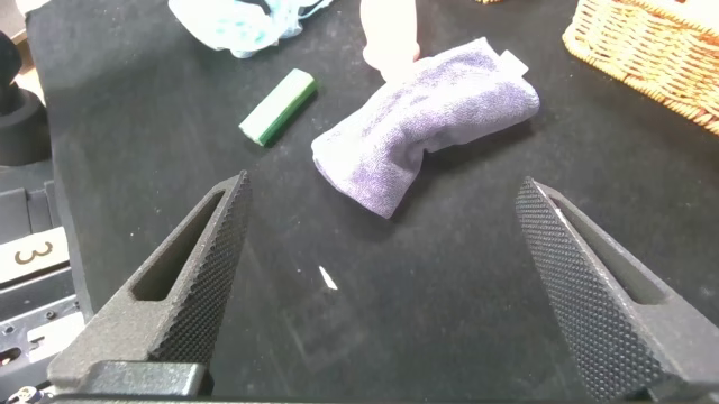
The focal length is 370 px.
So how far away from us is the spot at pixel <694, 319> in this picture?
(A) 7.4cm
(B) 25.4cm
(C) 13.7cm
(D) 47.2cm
(A)

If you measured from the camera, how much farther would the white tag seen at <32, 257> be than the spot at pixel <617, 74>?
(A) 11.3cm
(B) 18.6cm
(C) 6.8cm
(A)

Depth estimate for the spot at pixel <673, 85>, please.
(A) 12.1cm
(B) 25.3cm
(B)

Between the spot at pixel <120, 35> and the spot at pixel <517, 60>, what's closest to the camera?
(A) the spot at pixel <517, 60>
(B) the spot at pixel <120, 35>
(A)

